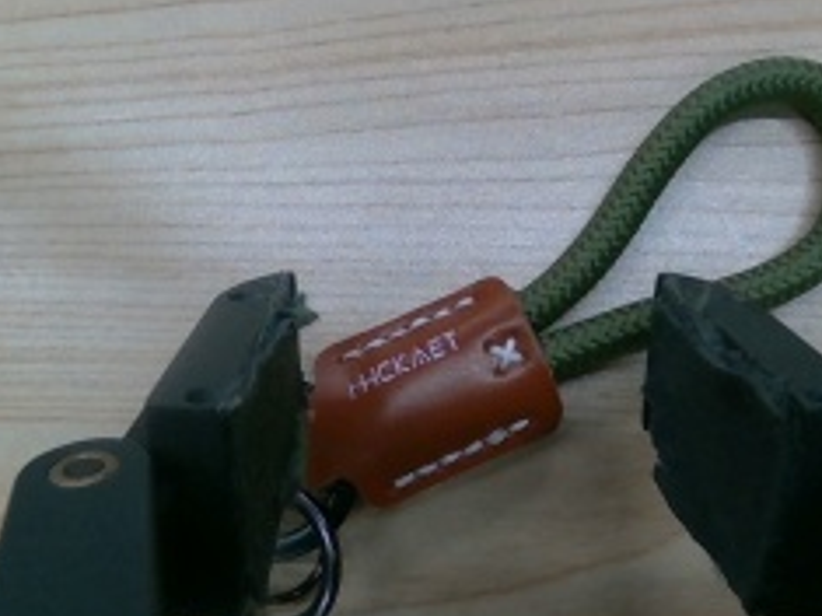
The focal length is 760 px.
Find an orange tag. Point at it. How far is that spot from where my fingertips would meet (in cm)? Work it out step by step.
Where the fingertips would meet: pixel (474, 334), depth ≈ 11.2 cm
Orange tag: pixel (435, 386), depth ≈ 11.1 cm
Ahead = object depth - fingertip depth = 11.1 - 11.2 = -0.1 cm
Right of the fingertips ≈ -0.6 cm
Down from the fingertips ≈ 0.8 cm
Total distance = sqrt(ahead^2 + right^2 + down^2) = sqrt((-0.1)^2 + (-0.6)^2 + 0.8^2) = 1.0 cm
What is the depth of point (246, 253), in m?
0.129
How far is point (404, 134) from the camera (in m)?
0.129
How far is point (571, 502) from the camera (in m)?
0.119
